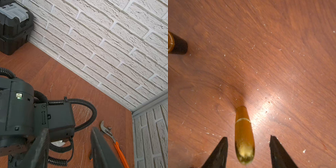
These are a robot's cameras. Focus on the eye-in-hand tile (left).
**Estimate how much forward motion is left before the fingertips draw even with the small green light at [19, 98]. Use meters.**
0.060 m ahead.

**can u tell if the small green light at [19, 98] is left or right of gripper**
Left, I think.

